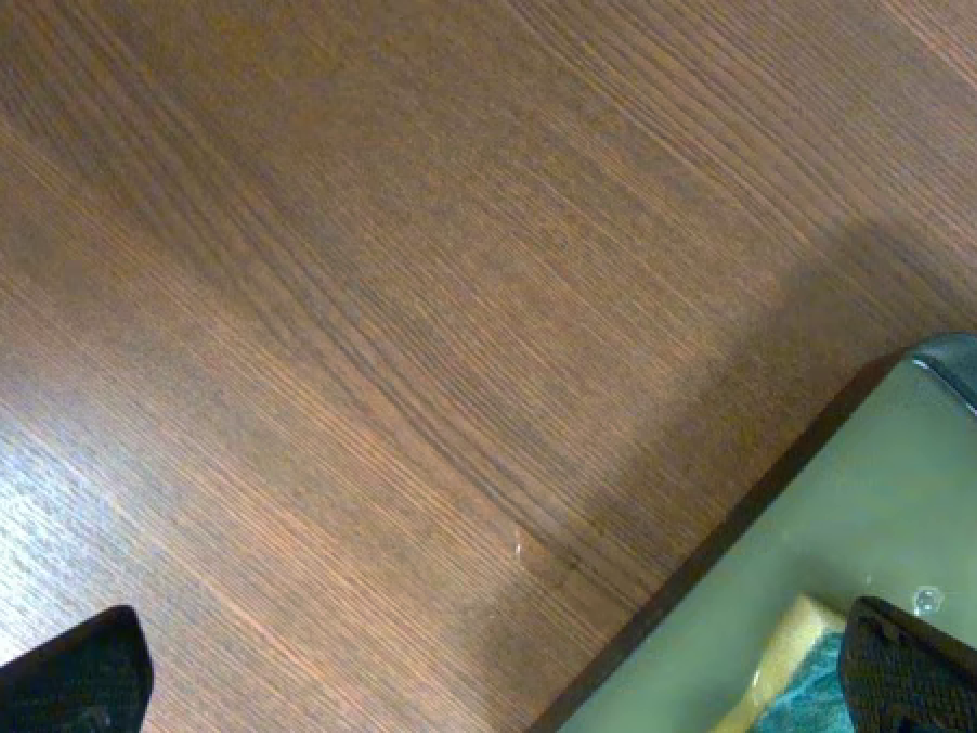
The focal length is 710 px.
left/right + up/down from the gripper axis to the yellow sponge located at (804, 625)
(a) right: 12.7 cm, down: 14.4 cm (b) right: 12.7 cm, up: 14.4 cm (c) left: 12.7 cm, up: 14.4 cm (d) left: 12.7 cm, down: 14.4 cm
a

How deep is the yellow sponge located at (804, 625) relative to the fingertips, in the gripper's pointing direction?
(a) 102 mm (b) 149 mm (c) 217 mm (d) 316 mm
b

